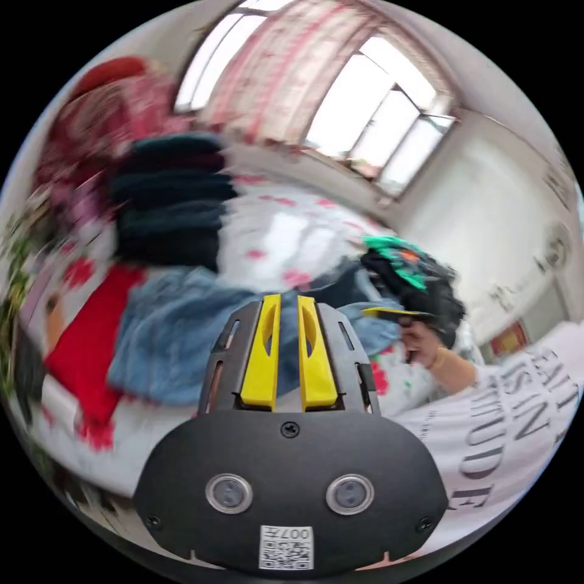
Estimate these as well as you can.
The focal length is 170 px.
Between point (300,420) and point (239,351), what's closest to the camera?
point (300,420)
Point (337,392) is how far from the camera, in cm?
6.4 centimetres
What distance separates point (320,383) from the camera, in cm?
6.7 centimetres
